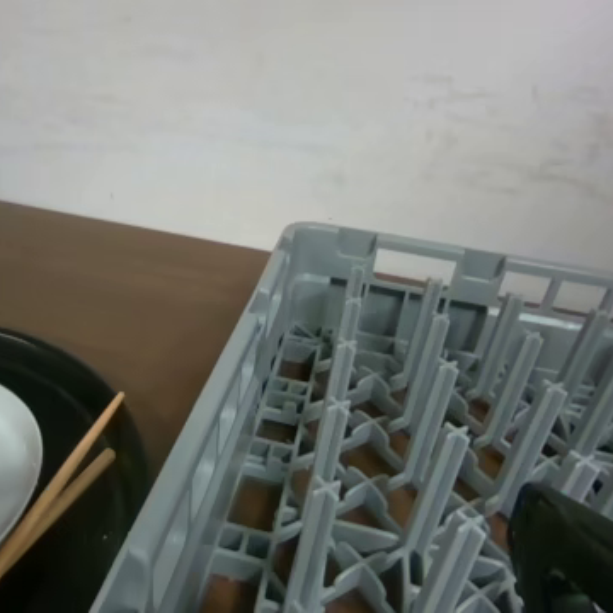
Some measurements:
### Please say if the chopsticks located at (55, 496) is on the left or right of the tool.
Hmm, left.

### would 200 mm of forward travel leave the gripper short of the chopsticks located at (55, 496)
Nope

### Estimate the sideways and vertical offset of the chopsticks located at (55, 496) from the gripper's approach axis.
Go 93 mm left and 136 mm down.

